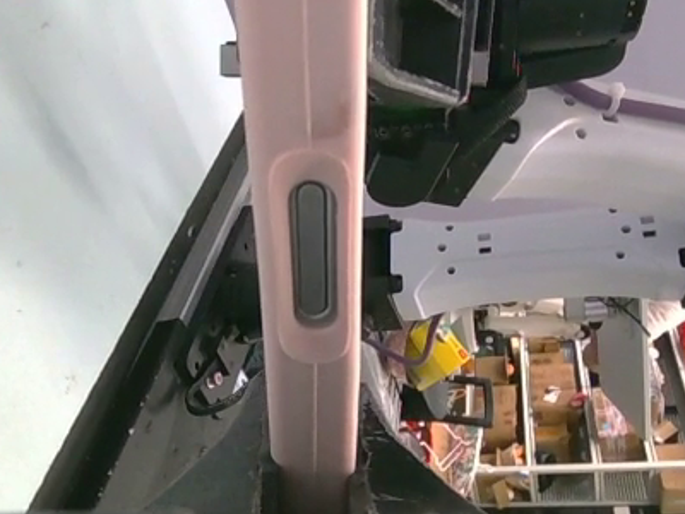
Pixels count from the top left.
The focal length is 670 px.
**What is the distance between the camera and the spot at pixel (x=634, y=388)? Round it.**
1.1 m.

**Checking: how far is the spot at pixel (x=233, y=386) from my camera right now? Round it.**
0.5 m.

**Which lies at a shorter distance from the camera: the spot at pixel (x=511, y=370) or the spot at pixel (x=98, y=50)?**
The spot at pixel (x=98, y=50).

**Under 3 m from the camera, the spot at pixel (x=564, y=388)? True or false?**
False.

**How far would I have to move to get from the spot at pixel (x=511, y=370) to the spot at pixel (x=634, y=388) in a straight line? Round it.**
3.7 m.

